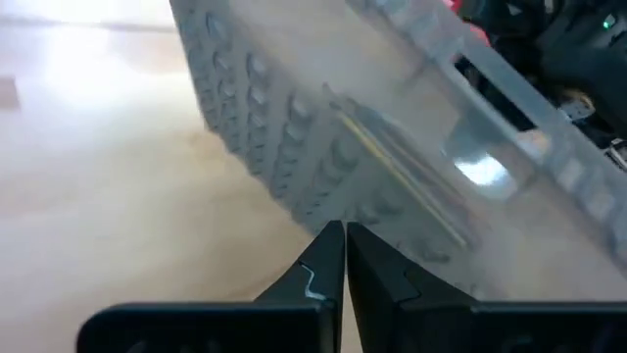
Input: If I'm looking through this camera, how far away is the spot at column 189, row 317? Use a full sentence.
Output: The camera sees the spot at column 189, row 317 at a depth of 3.4 centimetres.
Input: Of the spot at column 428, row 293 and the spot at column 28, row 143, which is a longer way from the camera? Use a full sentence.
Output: Of the spot at column 428, row 293 and the spot at column 28, row 143, the one with the larger depth is the spot at column 28, row 143.
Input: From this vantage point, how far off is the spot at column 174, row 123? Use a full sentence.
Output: The range from the camera to the spot at column 174, row 123 is 21.8 centimetres.
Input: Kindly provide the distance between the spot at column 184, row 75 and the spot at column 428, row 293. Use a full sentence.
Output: The estimated distance from the spot at column 428, row 293 to the spot at column 184, row 75 is 24.1 centimetres.
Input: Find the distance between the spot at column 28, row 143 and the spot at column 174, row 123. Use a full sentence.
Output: The vector from the spot at column 28, row 143 to the spot at column 174, row 123 has a length of 7.8 centimetres.
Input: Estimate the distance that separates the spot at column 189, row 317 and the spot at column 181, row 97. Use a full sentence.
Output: The spot at column 181, row 97 lies at a distance from the spot at column 189, row 317 of about 22.7 centimetres.
